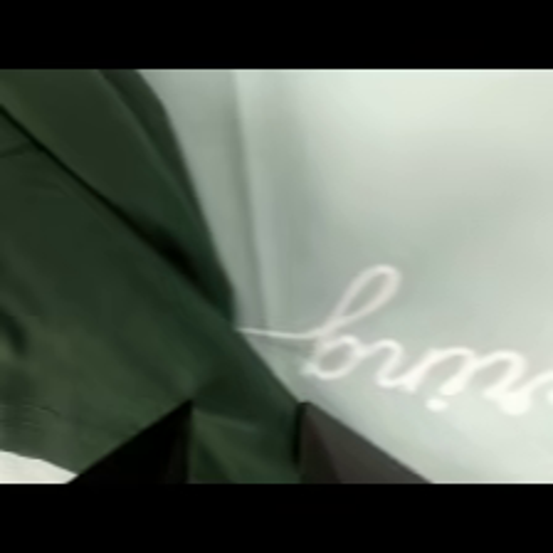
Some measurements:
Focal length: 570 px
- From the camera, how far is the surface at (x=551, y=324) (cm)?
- Approximately 14.8 centimeters.
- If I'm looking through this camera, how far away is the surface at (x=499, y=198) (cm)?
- About 14.1 centimeters.
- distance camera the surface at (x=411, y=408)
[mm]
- Somewhere near 177 millimeters.
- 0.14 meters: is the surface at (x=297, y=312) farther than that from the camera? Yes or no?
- yes
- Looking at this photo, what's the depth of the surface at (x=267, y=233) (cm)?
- The surface at (x=267, y=233) sits about 17.5 centimeters away.
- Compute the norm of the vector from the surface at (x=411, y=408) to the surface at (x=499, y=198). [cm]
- I get 7.0 centimeters.
